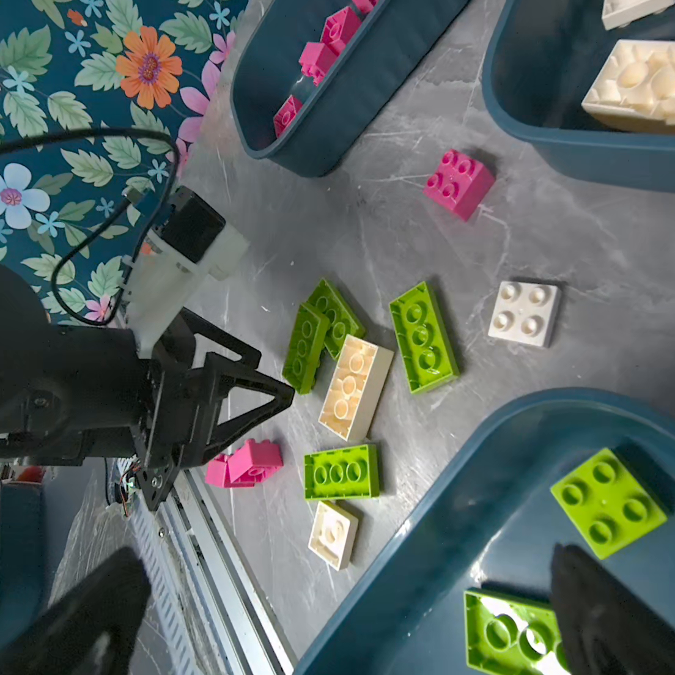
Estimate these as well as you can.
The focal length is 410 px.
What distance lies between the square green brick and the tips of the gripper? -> 138 mm.
